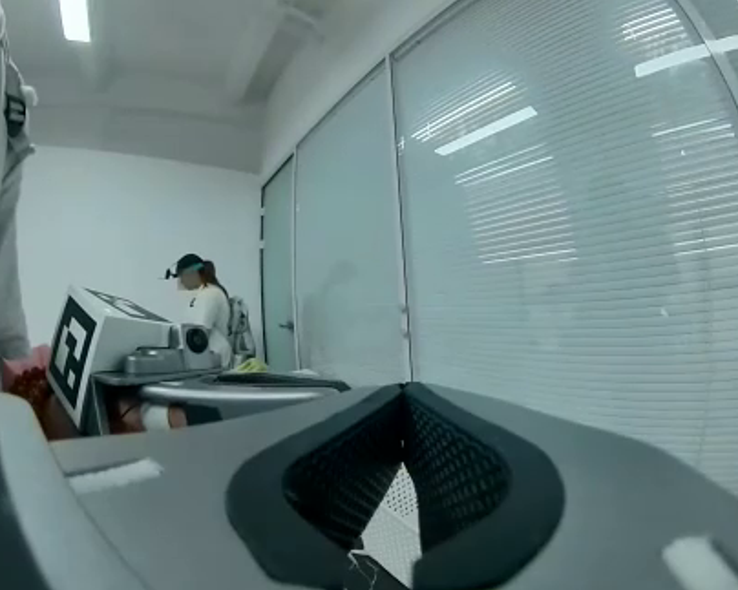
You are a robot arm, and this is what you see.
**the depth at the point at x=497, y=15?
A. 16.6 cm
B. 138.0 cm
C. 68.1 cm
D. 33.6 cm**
C.

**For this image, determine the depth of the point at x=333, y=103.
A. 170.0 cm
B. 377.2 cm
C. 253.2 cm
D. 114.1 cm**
A.

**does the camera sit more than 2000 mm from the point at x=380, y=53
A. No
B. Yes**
A.

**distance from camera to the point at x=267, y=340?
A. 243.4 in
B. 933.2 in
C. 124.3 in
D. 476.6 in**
C.

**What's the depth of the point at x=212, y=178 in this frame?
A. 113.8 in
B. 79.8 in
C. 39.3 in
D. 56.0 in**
A.

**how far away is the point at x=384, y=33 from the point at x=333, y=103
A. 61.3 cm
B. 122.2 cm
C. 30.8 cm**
A.

